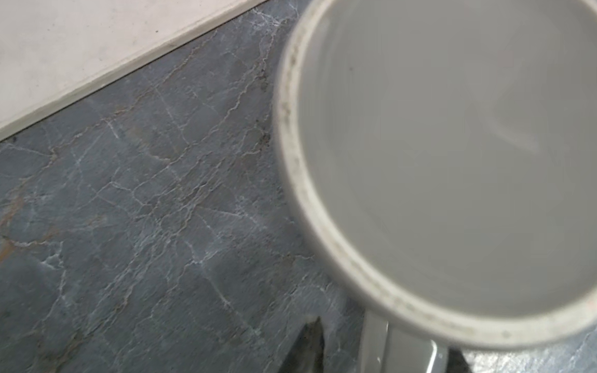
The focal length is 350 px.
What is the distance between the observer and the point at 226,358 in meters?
0.162

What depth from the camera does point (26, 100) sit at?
0.626 feet

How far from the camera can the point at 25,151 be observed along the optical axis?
18.9 centimetres

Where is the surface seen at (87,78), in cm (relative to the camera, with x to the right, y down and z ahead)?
(-9.8, -5.0, 18.9)

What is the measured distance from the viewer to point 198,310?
6.59 inches

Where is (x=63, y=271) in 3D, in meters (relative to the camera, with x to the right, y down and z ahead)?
(-0.094, 0.031, 0.177)

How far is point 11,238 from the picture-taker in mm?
181

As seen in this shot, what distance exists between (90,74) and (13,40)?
0.134 ft

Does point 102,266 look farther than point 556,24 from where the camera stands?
Yes

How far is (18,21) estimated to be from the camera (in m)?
0.200

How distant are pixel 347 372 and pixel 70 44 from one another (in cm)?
19.7

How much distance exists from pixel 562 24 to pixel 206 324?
0.534ft

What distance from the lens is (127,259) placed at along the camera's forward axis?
0.175m

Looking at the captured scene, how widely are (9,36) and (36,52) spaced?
16 mm

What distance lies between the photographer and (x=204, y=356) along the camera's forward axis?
0.536ft

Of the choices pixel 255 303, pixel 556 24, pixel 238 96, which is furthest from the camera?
pixel 238 96

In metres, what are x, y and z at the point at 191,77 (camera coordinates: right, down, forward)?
(-0.052, -0.054, 0.190)

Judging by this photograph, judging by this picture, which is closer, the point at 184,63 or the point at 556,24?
the point at 556,24

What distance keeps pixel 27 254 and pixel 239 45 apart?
125mm

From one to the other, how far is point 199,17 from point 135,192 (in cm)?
9.0

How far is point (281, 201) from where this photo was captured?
17.3 cm

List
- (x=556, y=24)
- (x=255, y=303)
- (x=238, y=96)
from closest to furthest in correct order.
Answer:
(x=556, y=24) → (x=255, y=303) → (x=238, y=96)

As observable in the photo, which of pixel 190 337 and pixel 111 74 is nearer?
pixel 190 337
